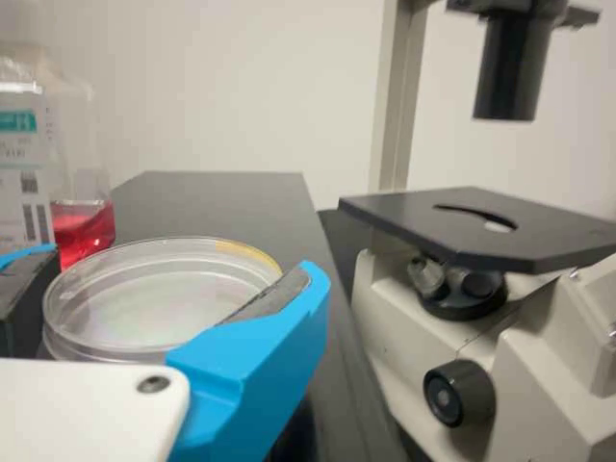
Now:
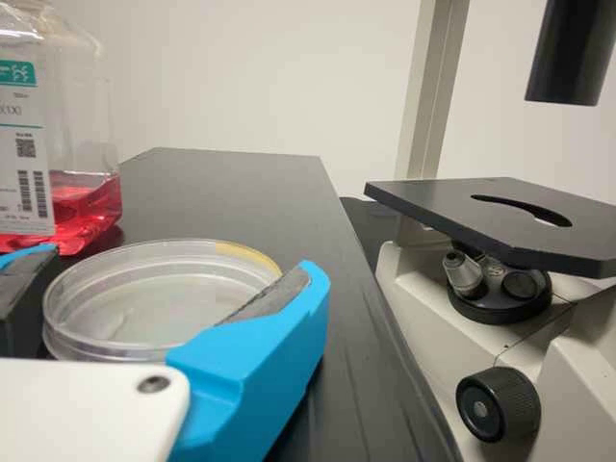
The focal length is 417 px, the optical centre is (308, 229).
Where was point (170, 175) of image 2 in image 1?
[160, 197]
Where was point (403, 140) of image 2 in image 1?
[374, 155]
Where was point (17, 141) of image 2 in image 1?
[22, 179]
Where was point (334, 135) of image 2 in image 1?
[318, 148]
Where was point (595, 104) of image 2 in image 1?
[534, 119]
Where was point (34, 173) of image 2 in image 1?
[37, 207]
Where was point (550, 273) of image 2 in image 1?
[505, 273]
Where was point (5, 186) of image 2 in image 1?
[11, 219]
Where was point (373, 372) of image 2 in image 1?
[331, 363]
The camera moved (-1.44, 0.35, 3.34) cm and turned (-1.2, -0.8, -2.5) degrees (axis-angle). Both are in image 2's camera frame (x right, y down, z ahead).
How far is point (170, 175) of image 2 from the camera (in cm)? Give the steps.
In image 1: (160, 197)
Lens distortion: small
Without the rotation = (160, 197) rotated by (1.2, 0.8, 2.5) degrees = (168, 182)
Parallax in y = 182 - 175 = 7 px, too small to triangulate
Estimated depth ≈ 45.5 cm
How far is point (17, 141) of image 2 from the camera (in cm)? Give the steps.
In image 1: (22, 179)
Lens distortion: small
Without the rotation = (22, 179) rotated by (1.2, 0.8, 2.5) degrees = (32, 158)
Parallax in y = 158 - 141 = 17 px
Pixels from centre = 158 - 229 = -71 px
Depth = (focal length × move down - pixels from centre × move ahead) / parallax = (417 × 0.35 - (-71) × 3.34) / 17 = (145.95 - (-237.14)) / 17 = 383.09 / 17 = 22.5 cm
